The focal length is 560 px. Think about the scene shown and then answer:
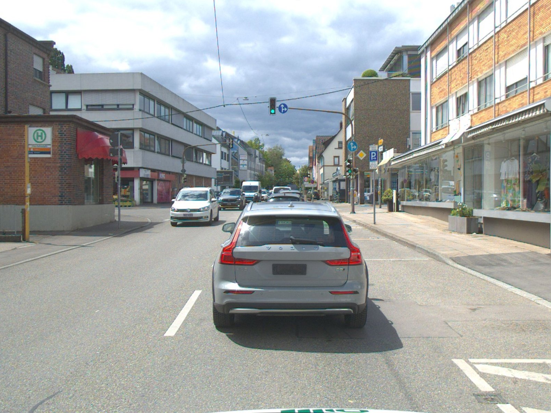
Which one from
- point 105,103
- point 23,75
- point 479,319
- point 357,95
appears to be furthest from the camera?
point 105,103

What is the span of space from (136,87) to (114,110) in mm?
3211

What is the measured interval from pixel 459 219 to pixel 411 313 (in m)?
12.1

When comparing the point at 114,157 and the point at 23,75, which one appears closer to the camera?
the point at 114,157

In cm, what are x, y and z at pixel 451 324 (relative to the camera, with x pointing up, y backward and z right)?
(-141, -695, 222)

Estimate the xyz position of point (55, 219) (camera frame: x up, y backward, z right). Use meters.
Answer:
(-0.47, -21.40, -8.34)

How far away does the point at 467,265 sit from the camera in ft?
39.0

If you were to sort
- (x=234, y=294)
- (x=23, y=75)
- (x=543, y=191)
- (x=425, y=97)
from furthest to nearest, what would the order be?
1. (x=425, y=97)
2. (x=23, y=75)
3. (x=543, y=191)
4. (x=234, y=294)

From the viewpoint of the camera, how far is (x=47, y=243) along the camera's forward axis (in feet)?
58.0

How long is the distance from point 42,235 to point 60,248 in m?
4.40

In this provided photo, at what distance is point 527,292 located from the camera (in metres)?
8.80

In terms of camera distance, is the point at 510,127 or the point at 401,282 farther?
the point at 510,127

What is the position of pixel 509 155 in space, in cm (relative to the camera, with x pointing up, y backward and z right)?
(156, -1759, 750)

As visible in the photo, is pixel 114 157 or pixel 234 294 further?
pixel 114 157

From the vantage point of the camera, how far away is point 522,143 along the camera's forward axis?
19.1 meters

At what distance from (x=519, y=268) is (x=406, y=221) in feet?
44.0

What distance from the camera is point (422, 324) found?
6.89m

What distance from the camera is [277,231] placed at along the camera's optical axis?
22.7ft

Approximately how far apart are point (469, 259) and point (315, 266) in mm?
7652

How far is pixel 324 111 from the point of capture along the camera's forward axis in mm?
33033

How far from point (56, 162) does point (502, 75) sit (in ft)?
58.9

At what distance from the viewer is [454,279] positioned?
10.3 meters

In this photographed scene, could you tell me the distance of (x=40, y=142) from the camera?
1778cm
